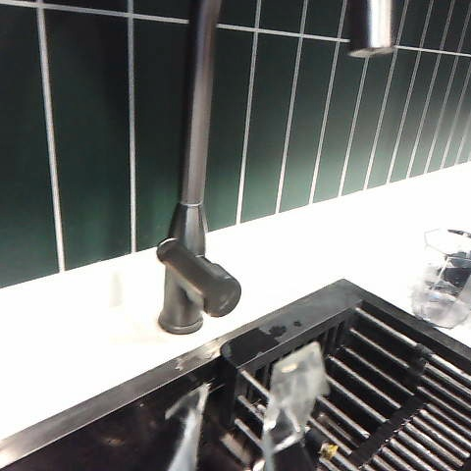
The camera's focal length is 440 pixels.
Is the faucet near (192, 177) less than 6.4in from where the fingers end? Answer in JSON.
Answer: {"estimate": false}
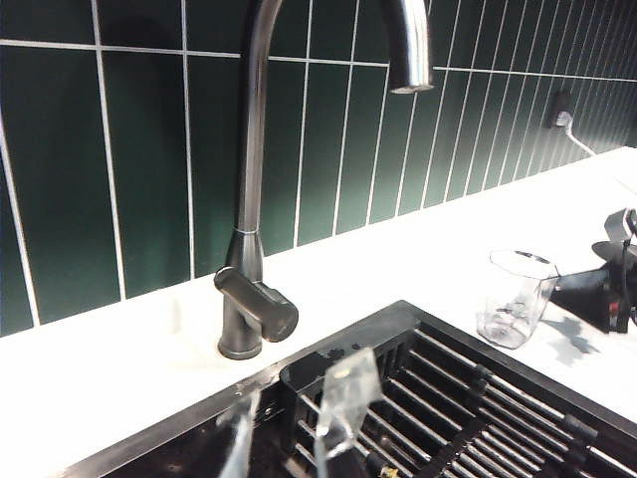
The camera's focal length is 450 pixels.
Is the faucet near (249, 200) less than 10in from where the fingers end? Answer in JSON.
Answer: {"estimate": false}
